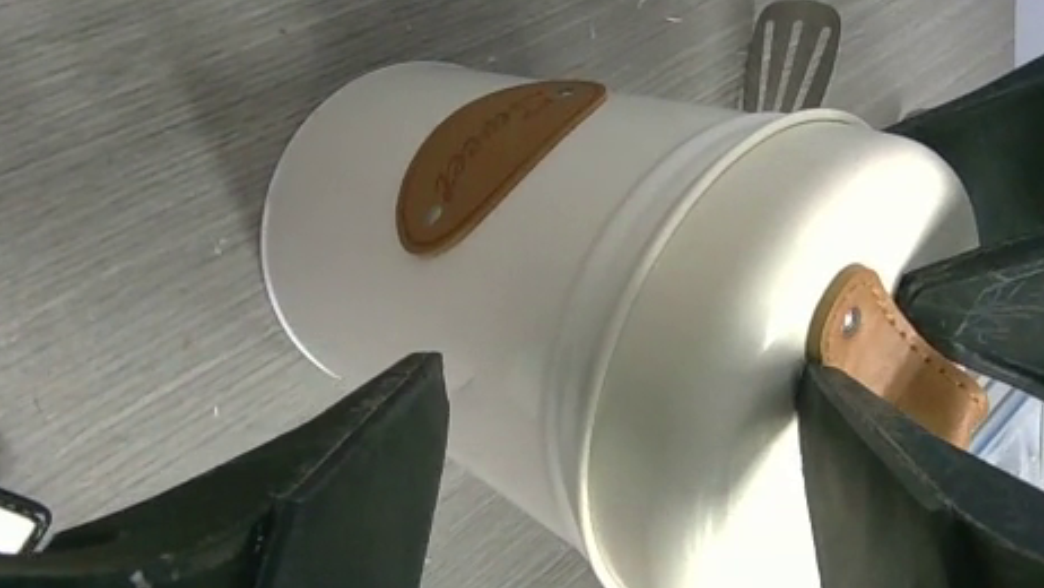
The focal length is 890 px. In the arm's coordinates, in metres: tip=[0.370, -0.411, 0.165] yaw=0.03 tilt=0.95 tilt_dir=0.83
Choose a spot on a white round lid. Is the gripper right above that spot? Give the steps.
White round lid: at (692, 496)
Going straight down, the gripper lands at: (565, 354)
Error right in the picture ≈ 0.002 m
Error up in the picture ≈ -0.018 m
Picture right, in the arm's axes = (cos(yaw), sin(yaw)) = (cos(0.03), sin(0.03)) = (1.000, 0.030)
Picture up, in the arm's axes = (-sin(yaw), cos(yaw)) = (-0.030, 1.000)
Move = error right · picture right + error up · picture up = 0.002 · (1.000, 0.030) + (-0.018) · (-0.030, 1.000) = (0.003, -0.018) m
New position = tip + move = (0.370, -0.411) + (0.003, -0.018) = (0.373, -0.429) m
Length of the move = √(0.003² + (-0.018)²) = 0.018 m
Lined up (within 0.02 m)? 0.018 < 0.02, so yes
